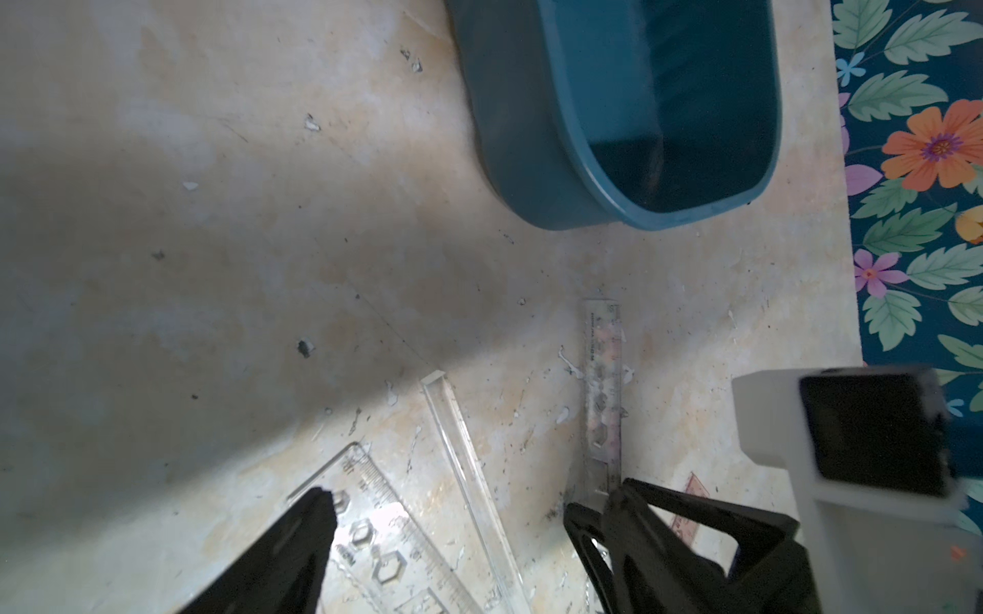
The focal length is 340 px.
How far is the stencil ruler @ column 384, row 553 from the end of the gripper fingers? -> approx. 77 mm
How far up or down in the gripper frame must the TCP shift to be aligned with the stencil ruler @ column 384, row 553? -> 63 mm down
